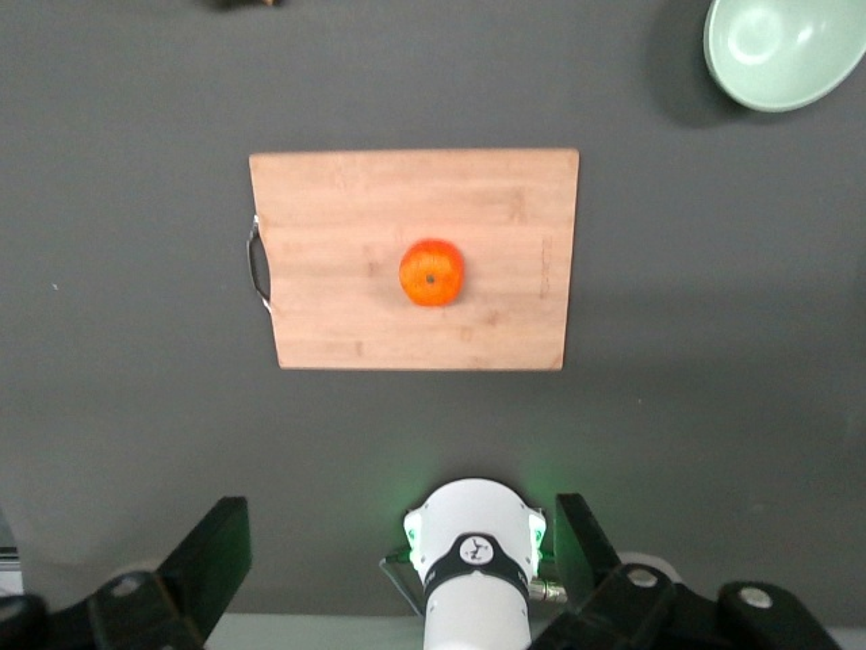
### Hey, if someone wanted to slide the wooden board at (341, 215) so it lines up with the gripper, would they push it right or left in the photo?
right

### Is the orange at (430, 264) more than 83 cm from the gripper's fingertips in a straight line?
no

